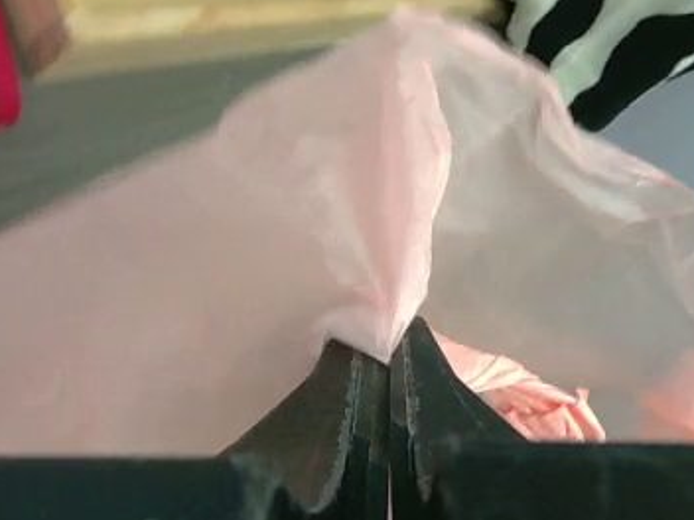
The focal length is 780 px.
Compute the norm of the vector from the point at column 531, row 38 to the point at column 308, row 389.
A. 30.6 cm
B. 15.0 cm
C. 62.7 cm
C. 62.7 cm
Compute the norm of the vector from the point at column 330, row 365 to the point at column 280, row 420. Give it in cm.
1.9 cm
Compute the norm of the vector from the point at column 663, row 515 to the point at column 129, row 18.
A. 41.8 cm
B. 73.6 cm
A. 41.8 cm
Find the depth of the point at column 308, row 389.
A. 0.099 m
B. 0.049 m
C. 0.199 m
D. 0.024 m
A. 0.099 m
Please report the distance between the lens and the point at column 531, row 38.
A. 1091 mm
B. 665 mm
B. 665 mm
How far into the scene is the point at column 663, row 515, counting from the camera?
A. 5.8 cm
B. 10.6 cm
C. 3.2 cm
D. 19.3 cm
C. 3.2 cm
